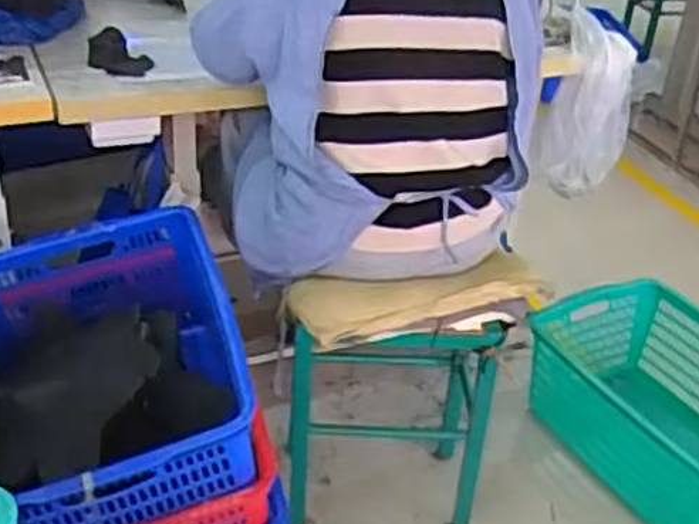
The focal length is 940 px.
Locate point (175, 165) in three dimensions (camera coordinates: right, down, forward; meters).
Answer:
(-0.345, -0.192, 1.878)

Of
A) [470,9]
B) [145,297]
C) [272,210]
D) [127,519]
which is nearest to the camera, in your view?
[127,519]

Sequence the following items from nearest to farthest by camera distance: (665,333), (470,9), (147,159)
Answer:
(470,9)
(147,159)
(665,333)

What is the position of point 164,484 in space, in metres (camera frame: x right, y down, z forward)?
(-0.238, 0.286, 1.226)

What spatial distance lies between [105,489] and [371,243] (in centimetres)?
56.3

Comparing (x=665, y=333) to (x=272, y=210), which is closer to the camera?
(x=272, y=210)

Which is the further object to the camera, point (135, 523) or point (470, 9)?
point (470, 9)

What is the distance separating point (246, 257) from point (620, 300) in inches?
38.59

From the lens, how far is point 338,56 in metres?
1.400

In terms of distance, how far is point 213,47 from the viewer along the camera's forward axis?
1552 mm

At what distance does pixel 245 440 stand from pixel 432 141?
0.536 metres

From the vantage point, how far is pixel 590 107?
1.968 meters

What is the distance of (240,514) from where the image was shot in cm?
128.6

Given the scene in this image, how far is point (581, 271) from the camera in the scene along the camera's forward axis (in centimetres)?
212.3

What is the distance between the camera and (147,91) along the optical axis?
5.388 feet

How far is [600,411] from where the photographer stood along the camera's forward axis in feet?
6.422

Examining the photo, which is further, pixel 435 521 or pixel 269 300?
pixel 269 300

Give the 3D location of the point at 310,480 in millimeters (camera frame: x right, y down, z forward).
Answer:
(-80, 452, 1959)

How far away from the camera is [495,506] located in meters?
1.892

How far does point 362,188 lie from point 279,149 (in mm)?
151

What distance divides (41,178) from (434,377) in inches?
47.02

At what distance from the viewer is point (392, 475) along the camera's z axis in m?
1.931

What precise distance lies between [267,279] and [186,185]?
0.407 m
